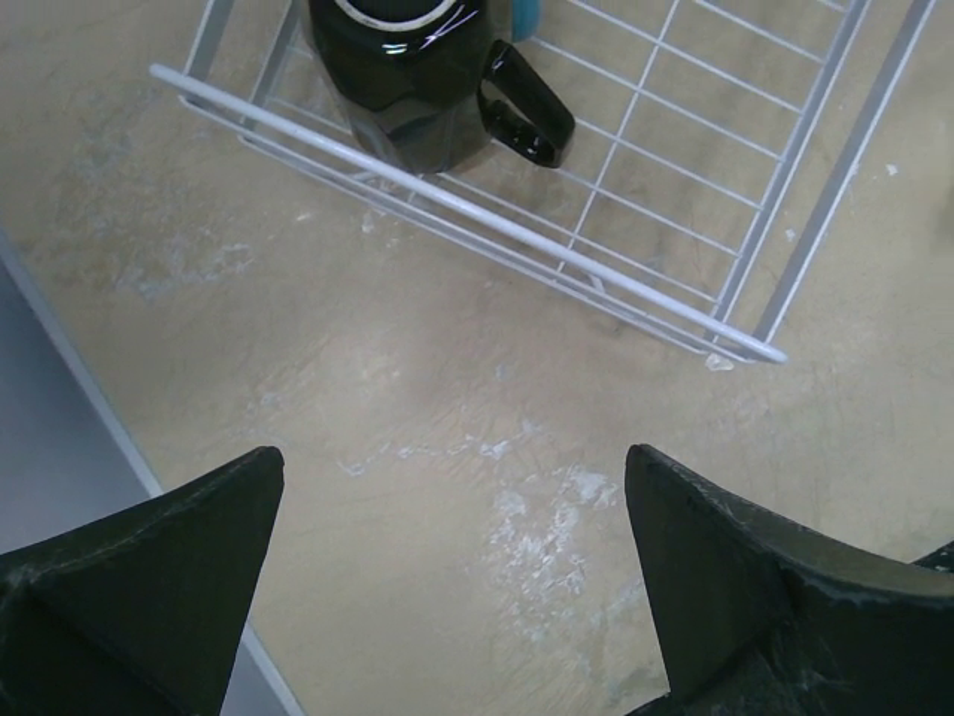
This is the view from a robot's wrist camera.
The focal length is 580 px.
**Question:** If you cut the photo in half but wanted to keep the part of the rack at (696, 97), which half would you throw away, right or left?
**Answer:** Left.

**Question:** Which way, right or left, should you tell someone standing in front of the camera and facing it to turn so the rack at (696, 97) is straight ahead?
**Answer:** Left.

